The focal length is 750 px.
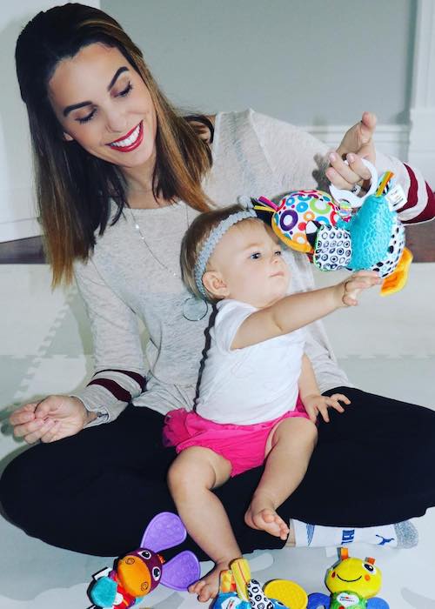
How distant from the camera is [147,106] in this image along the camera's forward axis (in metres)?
1.14

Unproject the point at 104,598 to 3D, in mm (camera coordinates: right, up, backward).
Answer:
(-158, -412, -1056)

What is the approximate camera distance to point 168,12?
9.32 feet

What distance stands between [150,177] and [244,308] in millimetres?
308

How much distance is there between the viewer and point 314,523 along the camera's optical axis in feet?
3.70

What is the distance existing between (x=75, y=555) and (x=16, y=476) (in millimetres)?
203

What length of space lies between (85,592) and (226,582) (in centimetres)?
24

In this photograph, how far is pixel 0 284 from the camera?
7.89 ft

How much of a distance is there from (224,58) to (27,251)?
106cm

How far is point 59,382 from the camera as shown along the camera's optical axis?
182 centimetres

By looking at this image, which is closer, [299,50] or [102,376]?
[102,376]

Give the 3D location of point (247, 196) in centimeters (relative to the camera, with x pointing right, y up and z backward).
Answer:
(5, 17, -118)

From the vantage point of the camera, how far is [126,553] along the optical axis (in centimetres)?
114

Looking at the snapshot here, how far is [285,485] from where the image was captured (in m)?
1.07

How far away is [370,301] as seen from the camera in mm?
2139

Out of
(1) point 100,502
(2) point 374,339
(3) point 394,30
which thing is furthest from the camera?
(3) point 394,30

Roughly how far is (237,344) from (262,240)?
0.16 meters

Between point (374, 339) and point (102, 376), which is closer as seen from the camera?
point (102, 376)

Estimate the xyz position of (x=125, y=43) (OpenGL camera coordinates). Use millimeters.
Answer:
(-137, 390, -1121)

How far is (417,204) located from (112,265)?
512mm

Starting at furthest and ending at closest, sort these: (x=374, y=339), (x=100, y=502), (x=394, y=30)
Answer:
(x=394, y=30) > (x=374, y=339) > (x=100, y=502)

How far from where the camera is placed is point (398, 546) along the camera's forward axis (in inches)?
46.6

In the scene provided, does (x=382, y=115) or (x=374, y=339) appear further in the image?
(x=382, y=115)
